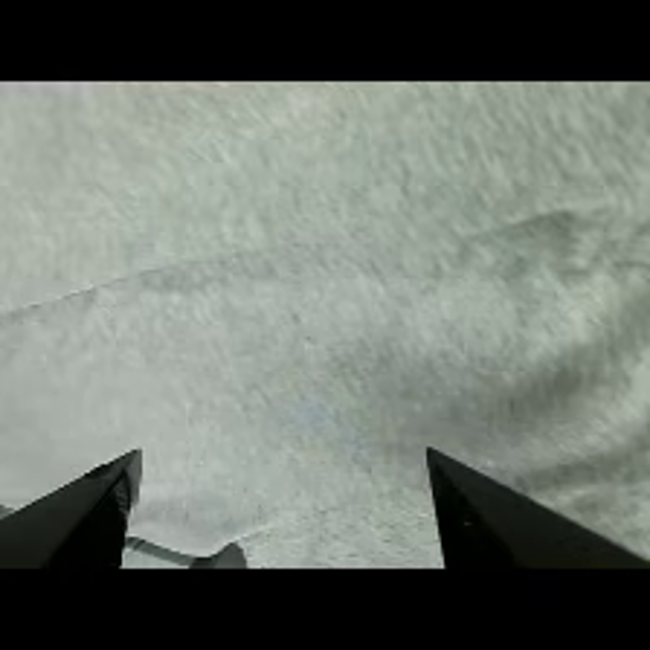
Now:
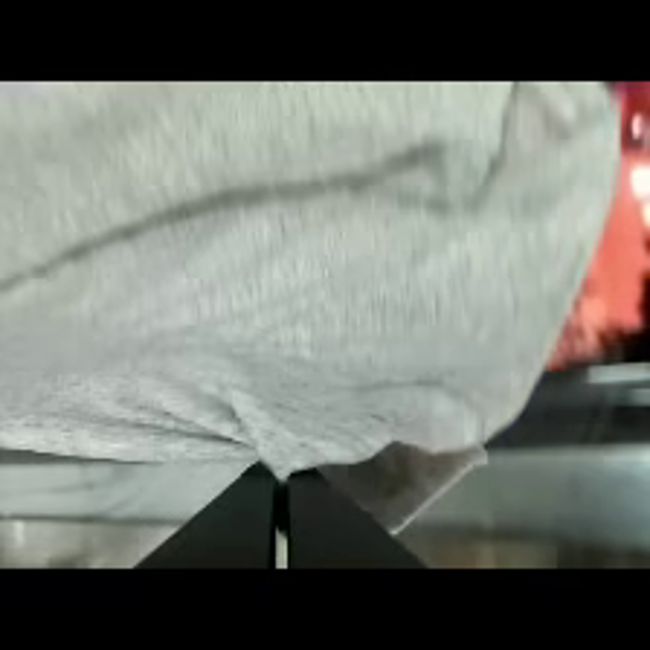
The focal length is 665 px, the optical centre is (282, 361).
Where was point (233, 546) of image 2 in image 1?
on the gripper
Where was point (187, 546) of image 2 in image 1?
on the gripper
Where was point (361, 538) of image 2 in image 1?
on the gripper
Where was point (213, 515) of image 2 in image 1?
on the gripper
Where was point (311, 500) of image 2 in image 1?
on the gripper
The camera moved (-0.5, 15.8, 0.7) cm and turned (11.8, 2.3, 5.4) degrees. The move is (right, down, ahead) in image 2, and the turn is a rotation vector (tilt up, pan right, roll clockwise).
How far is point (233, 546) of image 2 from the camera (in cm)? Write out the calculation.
Same point in image 1: it moves with the camera, so can't triangulate
Estimated depth ≈ 13.2 cm
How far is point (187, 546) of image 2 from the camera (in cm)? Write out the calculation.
Same point in image 1: it moves with the camera, so can't triangulate
Estimated depth ≈ 13.2 cm
